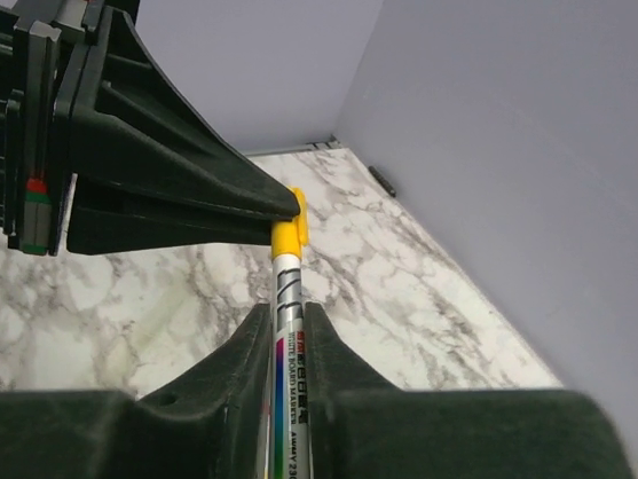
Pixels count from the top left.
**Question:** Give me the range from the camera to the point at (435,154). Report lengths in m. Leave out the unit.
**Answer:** 0.733

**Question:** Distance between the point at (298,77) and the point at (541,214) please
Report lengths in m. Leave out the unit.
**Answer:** 0.438

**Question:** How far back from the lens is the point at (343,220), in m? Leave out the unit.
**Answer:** 0.716

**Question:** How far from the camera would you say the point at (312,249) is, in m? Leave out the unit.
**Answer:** 0.648

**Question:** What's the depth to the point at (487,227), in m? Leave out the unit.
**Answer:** 0.685

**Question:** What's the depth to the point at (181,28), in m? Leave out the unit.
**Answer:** 0.595

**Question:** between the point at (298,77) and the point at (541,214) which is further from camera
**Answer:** point at (298,77)

